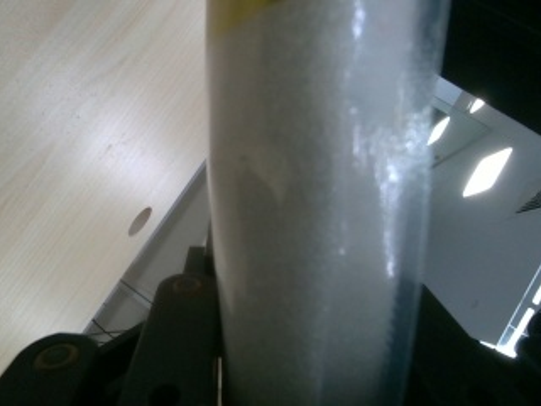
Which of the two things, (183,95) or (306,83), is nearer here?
(306,83)

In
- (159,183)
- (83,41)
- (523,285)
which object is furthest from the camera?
(523,285)

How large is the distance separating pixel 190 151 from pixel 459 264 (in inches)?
65.88

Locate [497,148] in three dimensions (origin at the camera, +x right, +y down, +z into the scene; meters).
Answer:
(1.098, -0.268, 1.888)

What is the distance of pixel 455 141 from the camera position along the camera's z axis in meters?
2.135

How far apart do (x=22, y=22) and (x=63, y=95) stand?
0.061 meters

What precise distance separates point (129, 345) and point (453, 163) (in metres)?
2.269

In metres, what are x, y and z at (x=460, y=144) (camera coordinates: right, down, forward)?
(1.027, -0.318, 2.097)

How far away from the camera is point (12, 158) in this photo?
0.741 feet

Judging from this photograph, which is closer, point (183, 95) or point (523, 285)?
point (183, 95)

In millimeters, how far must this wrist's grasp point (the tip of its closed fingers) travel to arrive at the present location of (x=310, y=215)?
56

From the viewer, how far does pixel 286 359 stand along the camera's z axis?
0.061 metres

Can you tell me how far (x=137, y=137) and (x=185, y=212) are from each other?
3.178 feet

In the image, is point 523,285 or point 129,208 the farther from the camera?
point 523,285

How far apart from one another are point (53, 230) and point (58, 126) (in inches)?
4.56

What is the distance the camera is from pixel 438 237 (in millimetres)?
1977

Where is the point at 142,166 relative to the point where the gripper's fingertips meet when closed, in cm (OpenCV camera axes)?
(-14.7, -4.9, 30.4)

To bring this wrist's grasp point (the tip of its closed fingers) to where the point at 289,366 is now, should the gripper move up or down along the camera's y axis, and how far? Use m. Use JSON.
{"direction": "down", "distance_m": 0.020}

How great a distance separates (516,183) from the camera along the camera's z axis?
5.754 ft

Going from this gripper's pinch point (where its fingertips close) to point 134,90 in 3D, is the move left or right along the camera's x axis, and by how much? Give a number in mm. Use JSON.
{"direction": "left", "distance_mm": 118}

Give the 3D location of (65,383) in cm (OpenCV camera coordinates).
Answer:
(-3.1, 2.8, 5.3)

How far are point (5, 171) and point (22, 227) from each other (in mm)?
67

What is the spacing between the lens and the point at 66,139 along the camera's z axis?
266 mm

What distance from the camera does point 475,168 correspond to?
1.955 meters

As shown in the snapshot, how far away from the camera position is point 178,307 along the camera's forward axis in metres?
0.069

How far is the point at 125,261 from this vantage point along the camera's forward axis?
0.556 metres

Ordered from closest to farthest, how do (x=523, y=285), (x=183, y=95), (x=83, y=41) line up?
1. (x=83, y=41)
2. (x=183, y=95)
3. (x=523, y=285)
